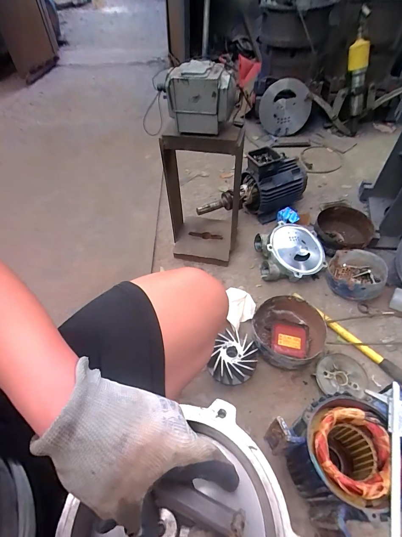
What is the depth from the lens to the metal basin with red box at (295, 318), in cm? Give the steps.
Edge pixels: (289, 295), (289, 370)
Physical size across the view ≈ 21.1 cm
Apparent size = 370 - 295 = 75 px
Focal length ≈ 280 px
Distance = focal length × physical size / apparent size = 280 × 21.1 / 75 = 78.8 cm
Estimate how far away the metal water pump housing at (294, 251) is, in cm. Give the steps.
Edge pixels: (255, 249), (323, 249)
Physical size across the view ≈ 23.3 cm
Apparent size = 323 - 255 = 68 px
Distance = focal length × physical size / apparent size = 280 × 23.3 / 68 = 95.9 cm
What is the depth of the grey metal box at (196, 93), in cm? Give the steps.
Edge pixels: (201, 59), (201, 134)
Physical size across the view ≈ 18.0 cm
Apparent size = 134 - 59 = 75 px
Distance = focal length × physical size / apparent size = 280 × 18.0 / 75 = 67.2 cm
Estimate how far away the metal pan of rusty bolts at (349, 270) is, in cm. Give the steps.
Edge pixels: (325, 274), (388, 274)
Physical size across the view ≈ 20.3 cm
Apparent size = 388 - 325 = 63 px
Distance = focal length × physical size / apparent size = 280 × 20.3 / 63 = 90.2 cm
